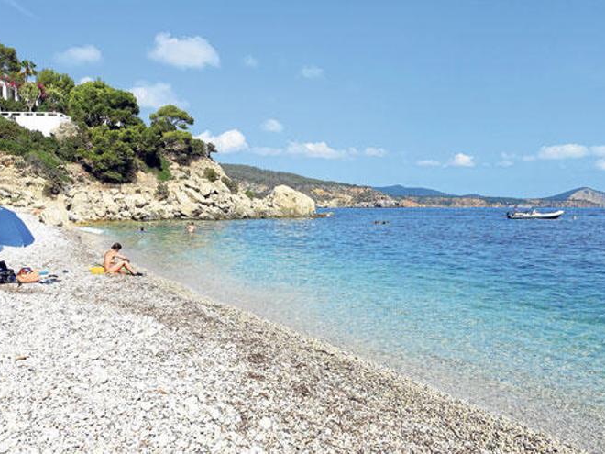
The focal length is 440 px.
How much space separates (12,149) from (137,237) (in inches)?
1242

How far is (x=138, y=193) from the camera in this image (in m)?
68.6

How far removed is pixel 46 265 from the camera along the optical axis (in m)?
18.9

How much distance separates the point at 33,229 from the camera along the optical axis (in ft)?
101

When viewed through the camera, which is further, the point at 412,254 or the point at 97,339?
the point at 412,254

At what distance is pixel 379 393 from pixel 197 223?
56373mm

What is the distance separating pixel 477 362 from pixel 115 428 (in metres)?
8.26

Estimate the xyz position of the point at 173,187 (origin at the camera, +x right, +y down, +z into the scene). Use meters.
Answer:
(-20.63, -6.34, 71.84)

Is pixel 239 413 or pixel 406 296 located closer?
pixel 239 413

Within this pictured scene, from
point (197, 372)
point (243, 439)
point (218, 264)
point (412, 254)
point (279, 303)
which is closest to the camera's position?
point (243, 439)

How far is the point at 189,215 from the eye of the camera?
69.9 meters

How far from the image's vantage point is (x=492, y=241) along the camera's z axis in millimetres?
41543

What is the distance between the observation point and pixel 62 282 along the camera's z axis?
15310mm

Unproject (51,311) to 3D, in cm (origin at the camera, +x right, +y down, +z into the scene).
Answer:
(-563, 191, 1024)

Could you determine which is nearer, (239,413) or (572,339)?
(239,413)

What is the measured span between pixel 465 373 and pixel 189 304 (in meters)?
8.22

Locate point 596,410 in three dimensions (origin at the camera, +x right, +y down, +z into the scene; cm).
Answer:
(566, 353, 804)

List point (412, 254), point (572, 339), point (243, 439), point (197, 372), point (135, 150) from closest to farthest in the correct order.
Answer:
point (243, 439)
point (197, 372)
point (572, 339)
point (412, 254)
point (135, 150)

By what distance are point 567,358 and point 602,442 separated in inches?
152

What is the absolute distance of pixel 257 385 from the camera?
745cm

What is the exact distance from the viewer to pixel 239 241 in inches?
1521

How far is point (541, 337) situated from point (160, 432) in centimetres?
1086

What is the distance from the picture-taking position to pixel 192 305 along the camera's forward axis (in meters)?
13.6
